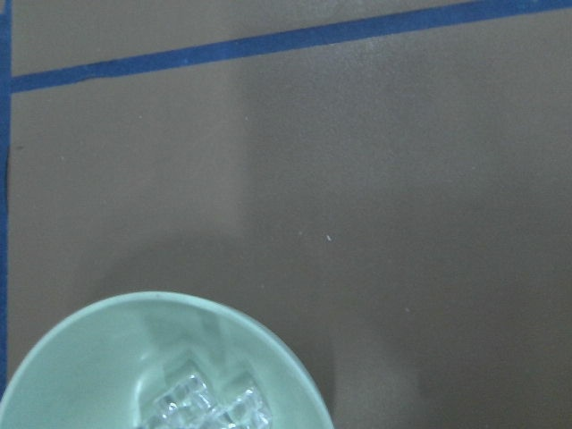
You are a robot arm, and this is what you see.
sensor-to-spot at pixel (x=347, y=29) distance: 20 centimetres
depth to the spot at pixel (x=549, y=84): 18 centimetres
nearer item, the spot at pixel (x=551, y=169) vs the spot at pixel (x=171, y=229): the spot at pixel (x=551, y=169)
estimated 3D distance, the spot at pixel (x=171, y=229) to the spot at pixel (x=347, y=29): 13 centimetres
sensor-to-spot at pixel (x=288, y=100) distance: 20 centimetres
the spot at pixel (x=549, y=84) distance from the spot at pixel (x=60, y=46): 25 centimetres
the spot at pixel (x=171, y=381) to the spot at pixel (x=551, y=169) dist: 20 centimetres
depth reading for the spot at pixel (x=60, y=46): 23 centimetres
